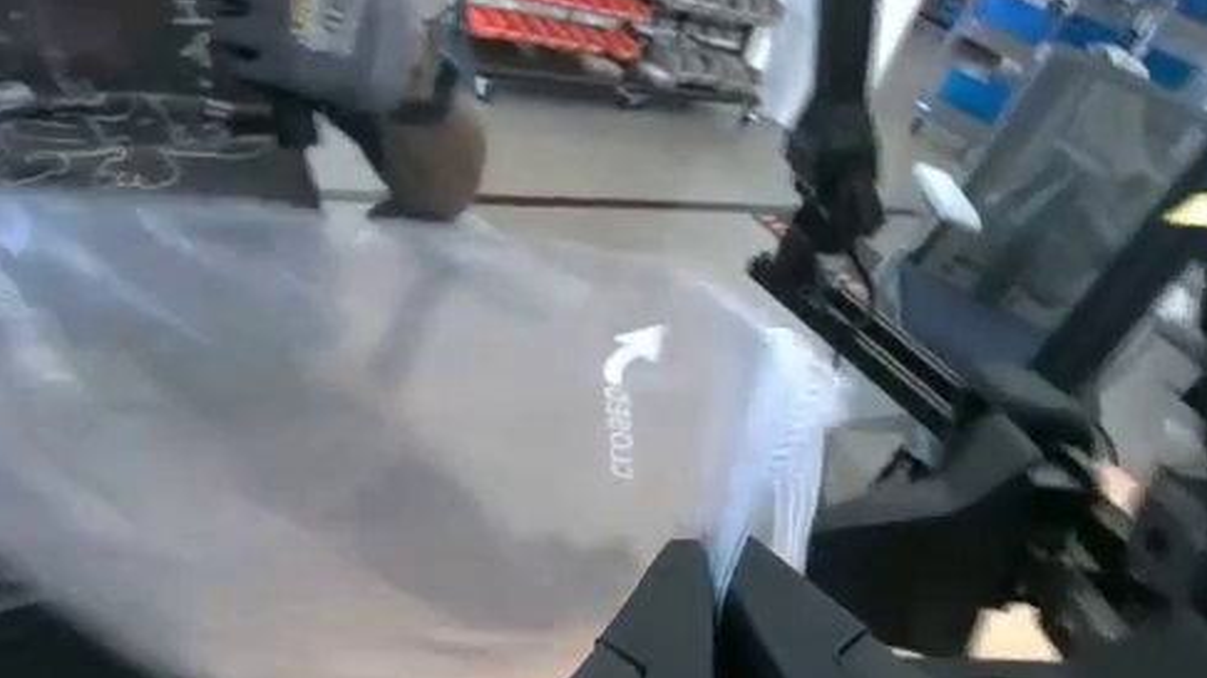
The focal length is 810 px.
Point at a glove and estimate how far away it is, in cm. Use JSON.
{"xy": [321, 43], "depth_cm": 55.7}
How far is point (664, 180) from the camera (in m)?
3.416
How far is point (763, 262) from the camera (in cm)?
75.0
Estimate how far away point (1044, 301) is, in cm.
225.7
